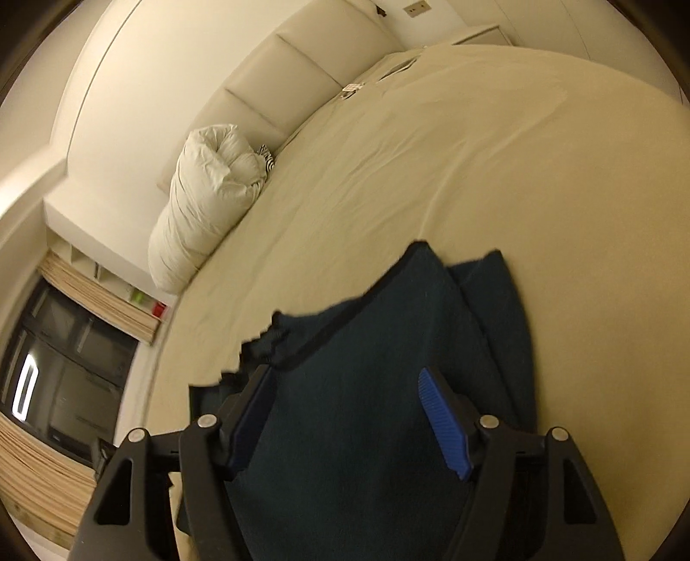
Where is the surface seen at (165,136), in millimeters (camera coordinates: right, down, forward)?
(-1247, -1129, 1252)

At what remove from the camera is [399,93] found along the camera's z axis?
0.462 meters

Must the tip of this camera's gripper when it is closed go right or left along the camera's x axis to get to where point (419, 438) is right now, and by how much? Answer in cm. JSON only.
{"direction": "right", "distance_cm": 3.6}

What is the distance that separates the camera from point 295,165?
758mm

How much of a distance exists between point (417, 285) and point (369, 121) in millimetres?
495

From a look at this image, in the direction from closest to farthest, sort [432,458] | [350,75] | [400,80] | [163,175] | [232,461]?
[232,461], [432,458], [400,80], [350,75], [163,175]

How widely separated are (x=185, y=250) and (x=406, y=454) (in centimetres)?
120.0

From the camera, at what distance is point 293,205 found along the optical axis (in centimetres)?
53.8

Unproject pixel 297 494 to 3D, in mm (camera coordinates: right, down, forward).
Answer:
(-35, 140, 152)

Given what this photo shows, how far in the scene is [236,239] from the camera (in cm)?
80.7

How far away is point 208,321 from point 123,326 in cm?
219.6

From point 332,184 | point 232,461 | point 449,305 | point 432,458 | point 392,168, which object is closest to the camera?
point 232,461

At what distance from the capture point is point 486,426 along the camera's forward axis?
6.9cm

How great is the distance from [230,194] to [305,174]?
0.461m

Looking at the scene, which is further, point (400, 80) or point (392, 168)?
point (400, 80)

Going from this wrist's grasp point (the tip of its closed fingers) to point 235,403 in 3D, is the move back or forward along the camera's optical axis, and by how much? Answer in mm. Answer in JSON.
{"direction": "back", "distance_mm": 45}

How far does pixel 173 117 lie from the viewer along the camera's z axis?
117.0 centimetres

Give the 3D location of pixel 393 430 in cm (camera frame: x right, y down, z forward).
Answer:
(2.6, 7.2, 13.3)

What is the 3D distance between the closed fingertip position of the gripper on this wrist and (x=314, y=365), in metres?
0.085

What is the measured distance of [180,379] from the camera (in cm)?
58.0

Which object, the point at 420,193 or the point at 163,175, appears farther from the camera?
the point at 163,175

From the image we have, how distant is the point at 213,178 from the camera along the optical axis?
0.844 metres

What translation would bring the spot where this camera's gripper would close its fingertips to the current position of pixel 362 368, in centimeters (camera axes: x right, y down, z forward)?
(0.9, 0.9, 4.3)

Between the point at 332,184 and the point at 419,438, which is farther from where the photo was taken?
the point at 332,184

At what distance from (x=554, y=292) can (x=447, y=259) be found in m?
0.082

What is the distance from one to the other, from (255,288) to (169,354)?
0.697 metres

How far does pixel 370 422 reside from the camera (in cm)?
14.8
